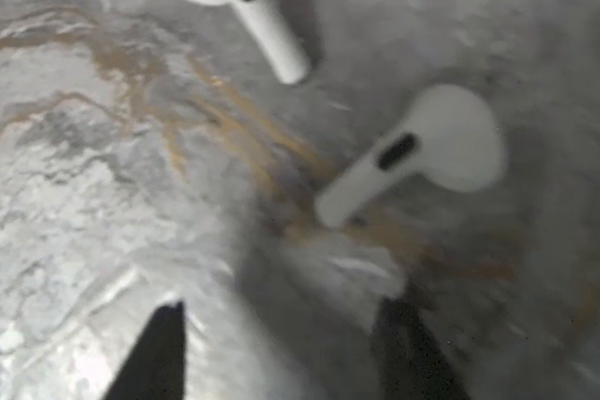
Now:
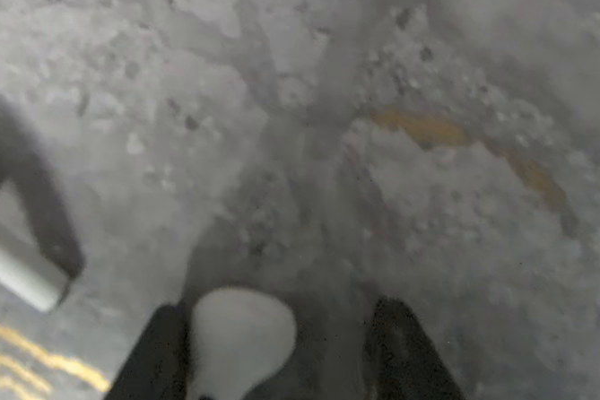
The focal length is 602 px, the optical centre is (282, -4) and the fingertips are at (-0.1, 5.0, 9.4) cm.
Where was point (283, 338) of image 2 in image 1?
[489, 149]
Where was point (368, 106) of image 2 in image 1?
out of view
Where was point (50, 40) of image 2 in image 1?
out of view
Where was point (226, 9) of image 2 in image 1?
out of view
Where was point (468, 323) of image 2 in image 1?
out of view
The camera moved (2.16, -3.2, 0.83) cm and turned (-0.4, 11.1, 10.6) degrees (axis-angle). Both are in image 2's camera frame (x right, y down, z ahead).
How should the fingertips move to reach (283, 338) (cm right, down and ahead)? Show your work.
Same point in image 1: (489, 149)
Lens distortion: small
With the camera's turn undone = (489, 149) rotated by (0.4, -11.1, -10.6) degrees = (388, 109)
Shift in y = 109 − 338 = -229 px
Pixels from centre = 109 − (-4) = 113 px
Depth = (focal length × move down − pixels from centre × move ahead) / shift = (602 × (-3.2) − 113 × 0.83) / (-229) = (-1926.4 − 93.79) / (-229) = -2020.19 / (-229) = 8.8 cm
Right of the camera ≈ 0.0 cm
Down from the camera ≈ 4.7 cm
Offset = (right, down, depth) − fingertips = (0.0, 4.7, 8.8) − (-0.1, 5.0, 9.4) = (0.1, -0.3, -0.6) cm
Would closing now pinch that exact spot? yes
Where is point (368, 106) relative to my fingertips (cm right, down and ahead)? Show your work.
Same point in image 1: out of view, so can't triangulate
Depth ≈ 10.1 cm
Right of the camera ≈ 1.4 cm
Down from the camera ≈ 1.7 cm
Offset = (right, down, depth) − fingertips = (1.4, 1.7, 10.1) − (-0.1, 5.0, 9.4) = (1.5, -3.3, 0.7) cm
Would closing now pinch that exact spot? no
